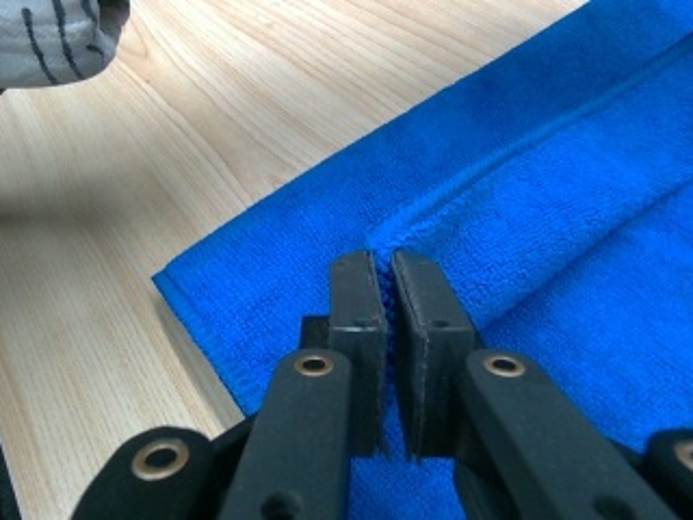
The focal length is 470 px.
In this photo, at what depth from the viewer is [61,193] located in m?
0.214

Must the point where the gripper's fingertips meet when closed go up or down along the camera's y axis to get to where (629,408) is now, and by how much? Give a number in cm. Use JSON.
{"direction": "down", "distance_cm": 2.9}

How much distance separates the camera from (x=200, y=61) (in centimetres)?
26.7

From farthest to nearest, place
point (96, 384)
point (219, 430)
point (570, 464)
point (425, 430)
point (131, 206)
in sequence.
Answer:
point (131, 206)
point (96, 384)
point (219, 430)
point (425, 430)
point (570, 464)

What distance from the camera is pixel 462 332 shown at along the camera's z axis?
0.247ft

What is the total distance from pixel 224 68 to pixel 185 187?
0.301ft

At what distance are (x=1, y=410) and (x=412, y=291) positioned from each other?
5.99 inches

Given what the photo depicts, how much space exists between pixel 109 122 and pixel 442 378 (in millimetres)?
235

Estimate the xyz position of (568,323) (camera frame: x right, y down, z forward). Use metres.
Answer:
(0.067, 0.019, 0.143)

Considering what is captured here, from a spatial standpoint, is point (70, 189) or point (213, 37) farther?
point (213, 37)

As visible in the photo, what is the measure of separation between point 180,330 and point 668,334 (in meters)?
0.153

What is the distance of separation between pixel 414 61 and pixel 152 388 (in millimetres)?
200

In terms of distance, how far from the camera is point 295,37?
272 millimetres

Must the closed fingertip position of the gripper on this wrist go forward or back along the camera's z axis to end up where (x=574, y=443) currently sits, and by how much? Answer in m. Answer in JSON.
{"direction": "back", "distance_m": 0.060}

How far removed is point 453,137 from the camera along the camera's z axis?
204mm

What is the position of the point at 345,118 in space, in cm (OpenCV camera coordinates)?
(-0.1, -6.8, 22.5)

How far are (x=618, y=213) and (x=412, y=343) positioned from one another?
11.4 cm

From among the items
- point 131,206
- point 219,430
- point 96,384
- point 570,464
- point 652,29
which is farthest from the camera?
point 652,29

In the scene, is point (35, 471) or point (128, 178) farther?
point (128, 178)

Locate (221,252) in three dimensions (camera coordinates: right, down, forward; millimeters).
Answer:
(-46, -3, 173)

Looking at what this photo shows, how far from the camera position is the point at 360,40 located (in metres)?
0.264

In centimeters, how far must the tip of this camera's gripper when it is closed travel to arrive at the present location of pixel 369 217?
7.1

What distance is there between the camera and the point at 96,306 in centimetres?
17.6

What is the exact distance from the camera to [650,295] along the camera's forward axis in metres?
0.146

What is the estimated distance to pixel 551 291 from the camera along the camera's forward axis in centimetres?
15.1

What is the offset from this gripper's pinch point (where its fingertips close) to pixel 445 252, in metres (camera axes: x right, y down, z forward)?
(0.019, -0.008, 0.015)
